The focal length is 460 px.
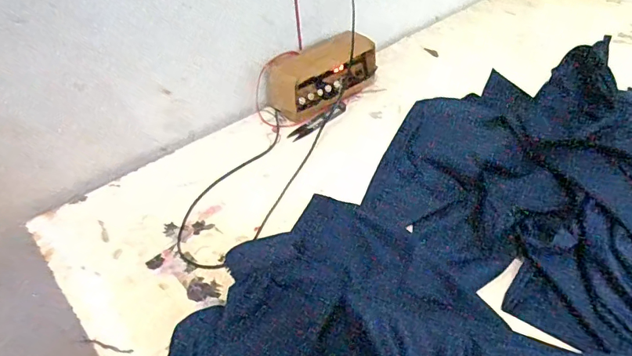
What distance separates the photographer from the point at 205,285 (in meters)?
0.525

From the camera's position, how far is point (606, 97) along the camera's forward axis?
1.776 ft

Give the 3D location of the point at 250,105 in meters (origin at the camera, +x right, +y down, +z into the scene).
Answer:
(-0.102, -0.115, 0.736)

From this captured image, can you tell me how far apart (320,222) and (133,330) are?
0.231 metres

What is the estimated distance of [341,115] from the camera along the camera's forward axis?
72.6 cm

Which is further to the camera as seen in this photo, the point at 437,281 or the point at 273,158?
the point at 273,158

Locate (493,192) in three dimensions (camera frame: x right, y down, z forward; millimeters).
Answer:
(221, 18, 547)

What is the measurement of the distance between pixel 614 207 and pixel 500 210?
121mm

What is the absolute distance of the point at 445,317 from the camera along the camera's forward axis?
44.1cm

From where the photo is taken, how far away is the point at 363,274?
0.491 metres

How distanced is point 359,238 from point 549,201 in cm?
22.6

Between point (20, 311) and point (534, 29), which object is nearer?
point (20, 311)

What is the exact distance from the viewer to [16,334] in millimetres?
744

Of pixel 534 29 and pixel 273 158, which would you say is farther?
pixel 534 29

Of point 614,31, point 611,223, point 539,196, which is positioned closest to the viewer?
point 611,223

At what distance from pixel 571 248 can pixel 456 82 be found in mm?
395

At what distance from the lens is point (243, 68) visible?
2.316ft

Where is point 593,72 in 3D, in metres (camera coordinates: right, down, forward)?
(0.360, -0.137, 0.557)

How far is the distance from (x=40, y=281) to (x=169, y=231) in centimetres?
29.5

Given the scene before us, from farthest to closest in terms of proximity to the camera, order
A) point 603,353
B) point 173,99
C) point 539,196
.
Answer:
1. point 173,99
2. point 539,196
3. point 603,353

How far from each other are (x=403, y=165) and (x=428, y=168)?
38 mm

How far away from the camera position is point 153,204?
2.022ft

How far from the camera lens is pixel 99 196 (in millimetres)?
628
